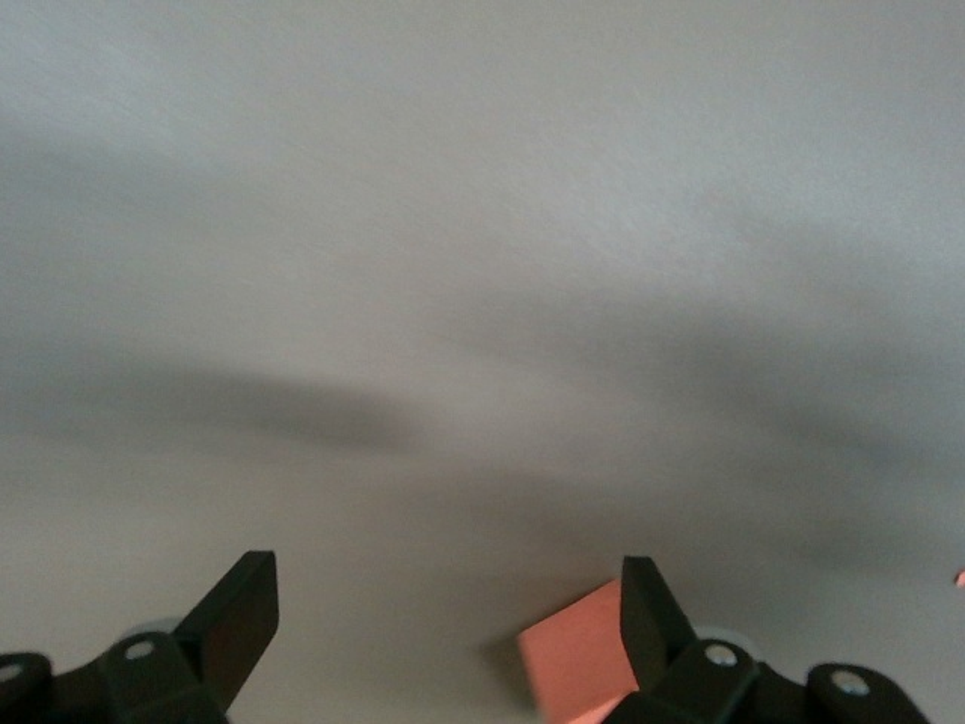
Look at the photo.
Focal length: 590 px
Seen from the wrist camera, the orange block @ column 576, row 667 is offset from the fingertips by 0.051 meters to the right.
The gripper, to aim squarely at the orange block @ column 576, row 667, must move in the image down.
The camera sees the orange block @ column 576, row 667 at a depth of 0.263 meters.
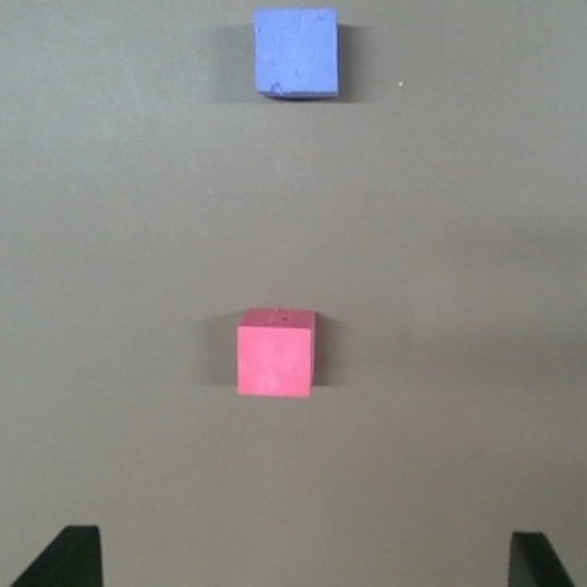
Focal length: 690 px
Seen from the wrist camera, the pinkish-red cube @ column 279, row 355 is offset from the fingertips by 0.048 meters to the left.
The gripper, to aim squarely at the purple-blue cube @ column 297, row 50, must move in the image up.
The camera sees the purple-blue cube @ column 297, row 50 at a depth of 0.511 meters.
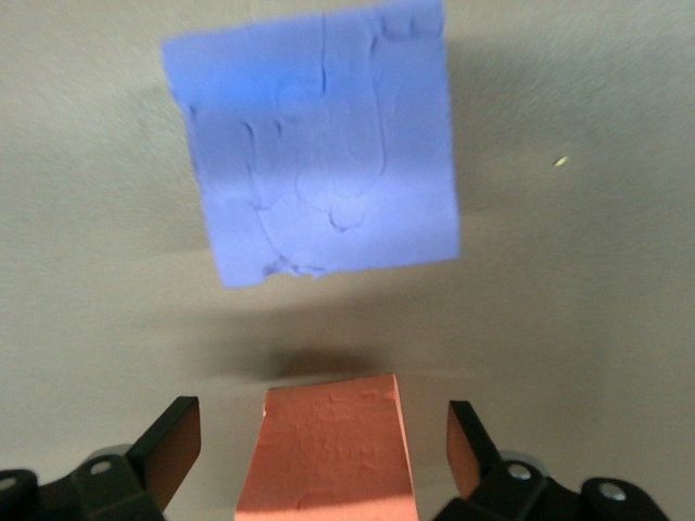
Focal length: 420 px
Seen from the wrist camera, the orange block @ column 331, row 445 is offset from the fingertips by 0.003 meters to the right.
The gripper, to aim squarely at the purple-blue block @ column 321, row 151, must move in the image up.
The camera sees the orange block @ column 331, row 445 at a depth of 0.155 meters.
